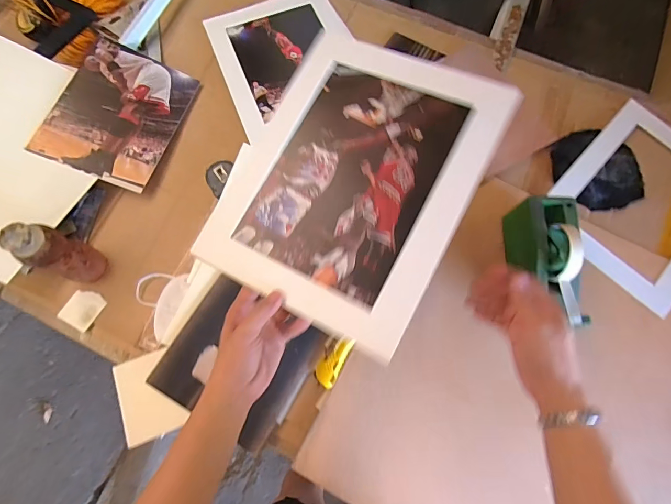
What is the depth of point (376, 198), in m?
0.441
